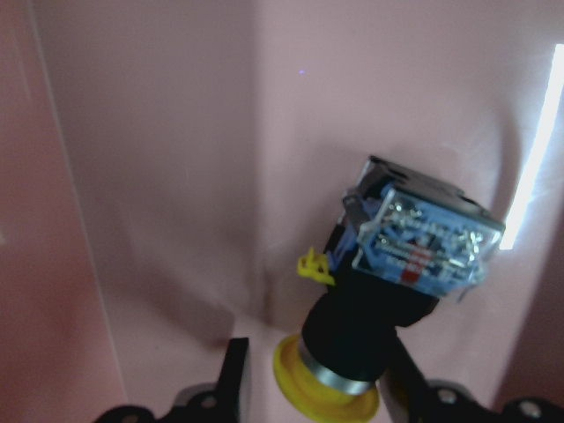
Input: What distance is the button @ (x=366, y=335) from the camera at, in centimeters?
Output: 11.0 centimeters
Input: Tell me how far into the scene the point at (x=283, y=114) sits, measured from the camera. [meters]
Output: 0.117 meters
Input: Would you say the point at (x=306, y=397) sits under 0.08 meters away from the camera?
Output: no
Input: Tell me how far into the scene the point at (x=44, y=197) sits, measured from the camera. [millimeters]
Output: 117 millimeters
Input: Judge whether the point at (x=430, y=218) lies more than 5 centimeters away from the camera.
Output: yes
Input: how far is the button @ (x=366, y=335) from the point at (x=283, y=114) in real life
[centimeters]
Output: 6.6 centimeters
